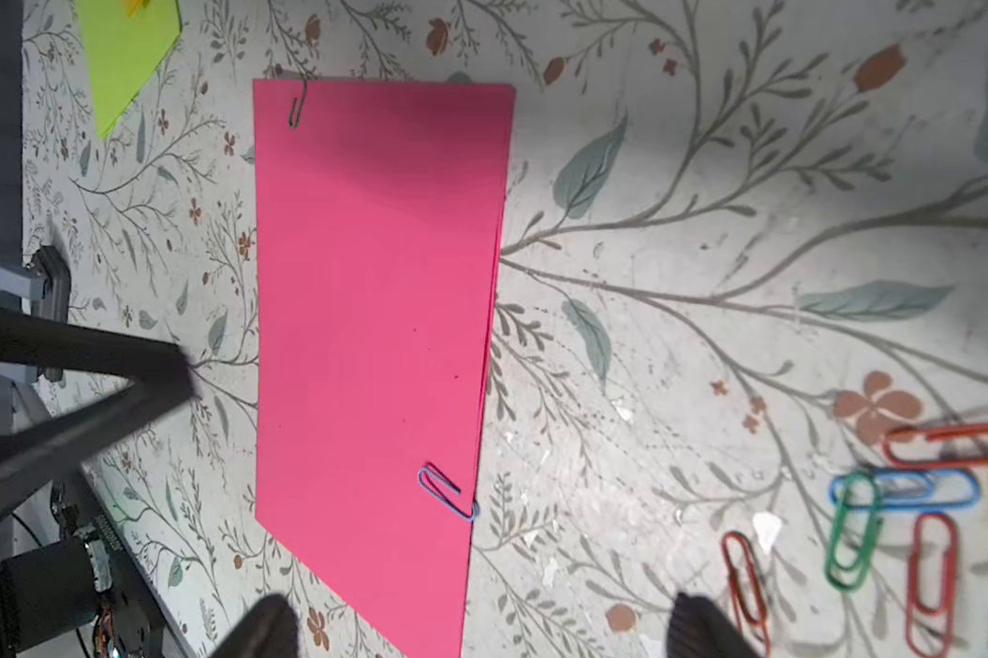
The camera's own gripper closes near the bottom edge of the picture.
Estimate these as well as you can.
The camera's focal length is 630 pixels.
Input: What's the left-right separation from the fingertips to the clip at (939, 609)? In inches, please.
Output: Around 3.7 inches to the right.
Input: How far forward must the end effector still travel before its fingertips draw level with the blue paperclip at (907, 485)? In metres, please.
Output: 0.040 metres or so.
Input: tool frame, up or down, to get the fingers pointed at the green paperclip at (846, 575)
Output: You'd move down.
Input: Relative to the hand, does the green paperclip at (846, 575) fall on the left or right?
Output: I'd say right.
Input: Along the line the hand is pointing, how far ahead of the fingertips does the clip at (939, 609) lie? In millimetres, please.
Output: It's 26 millimetres.
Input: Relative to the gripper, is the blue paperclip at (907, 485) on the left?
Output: No
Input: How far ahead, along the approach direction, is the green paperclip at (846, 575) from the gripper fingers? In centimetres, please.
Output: Still 3.8 centimetres.
